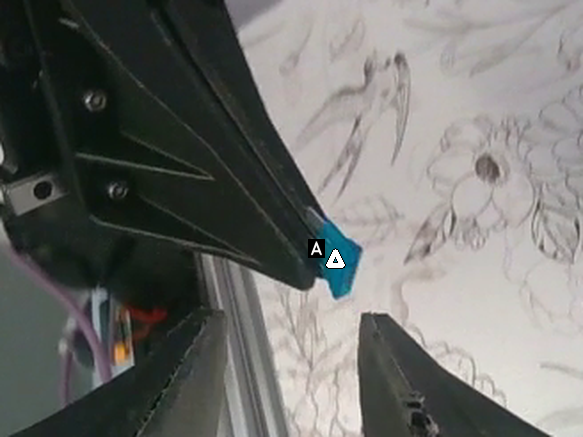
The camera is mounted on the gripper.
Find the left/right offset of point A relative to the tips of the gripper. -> Right: 0.6 inches
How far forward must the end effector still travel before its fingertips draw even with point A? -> 1.0 inches
